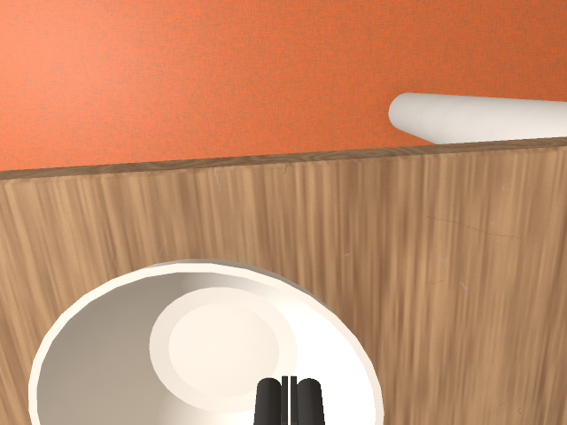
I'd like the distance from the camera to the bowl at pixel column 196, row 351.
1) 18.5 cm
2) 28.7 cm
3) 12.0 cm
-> 1
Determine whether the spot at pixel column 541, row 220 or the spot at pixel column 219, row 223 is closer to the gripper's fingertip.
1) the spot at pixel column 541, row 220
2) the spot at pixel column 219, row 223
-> 2
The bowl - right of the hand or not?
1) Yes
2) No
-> 2
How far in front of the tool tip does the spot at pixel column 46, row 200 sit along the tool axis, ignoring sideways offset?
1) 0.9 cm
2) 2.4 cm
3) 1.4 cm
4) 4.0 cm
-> 4
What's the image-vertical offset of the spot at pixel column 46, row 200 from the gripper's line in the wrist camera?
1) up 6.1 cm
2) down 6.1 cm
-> 1
